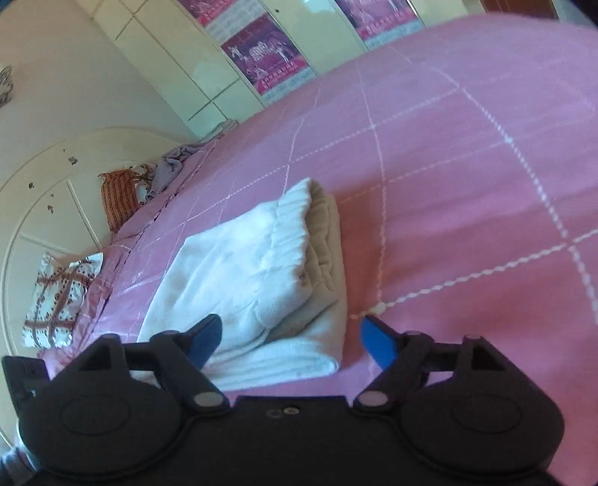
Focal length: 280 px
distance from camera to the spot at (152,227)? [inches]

about 36.8 inches

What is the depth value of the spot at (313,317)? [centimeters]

about 22.0 centimeters

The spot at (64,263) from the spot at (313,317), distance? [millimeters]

about 1346 millimeters

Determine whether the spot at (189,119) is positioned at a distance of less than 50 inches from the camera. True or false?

false

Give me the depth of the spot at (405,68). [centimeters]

about 54.7 centimeters

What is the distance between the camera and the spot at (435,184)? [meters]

about 0.265 meters

